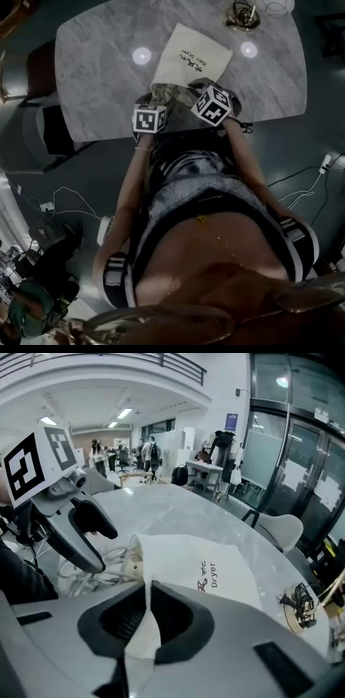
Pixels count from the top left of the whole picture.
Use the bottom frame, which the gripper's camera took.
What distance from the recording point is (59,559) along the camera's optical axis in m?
0.178

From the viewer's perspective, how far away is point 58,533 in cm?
7.4

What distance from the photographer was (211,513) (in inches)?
18.89

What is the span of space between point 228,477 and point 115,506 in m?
2.615

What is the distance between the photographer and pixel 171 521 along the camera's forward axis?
38.1cm

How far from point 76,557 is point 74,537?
0.024 meters

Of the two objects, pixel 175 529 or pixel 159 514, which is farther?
pixel 159 514

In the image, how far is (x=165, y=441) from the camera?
327.1 cm

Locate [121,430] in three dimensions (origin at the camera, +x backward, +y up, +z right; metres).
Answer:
(-3.782, 4.562, -2.177)

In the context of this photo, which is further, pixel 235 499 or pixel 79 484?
pixel 235 499

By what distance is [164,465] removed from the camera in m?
3.691

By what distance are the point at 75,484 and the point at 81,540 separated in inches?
3.11

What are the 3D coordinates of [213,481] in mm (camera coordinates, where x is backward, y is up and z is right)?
(-2243, 924, 906)

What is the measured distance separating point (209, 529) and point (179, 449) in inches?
134.99

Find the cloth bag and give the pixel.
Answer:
[208,566]

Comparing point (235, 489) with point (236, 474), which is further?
point (235, 489)

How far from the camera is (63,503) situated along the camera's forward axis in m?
0.089

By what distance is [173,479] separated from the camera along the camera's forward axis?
7.188 ft
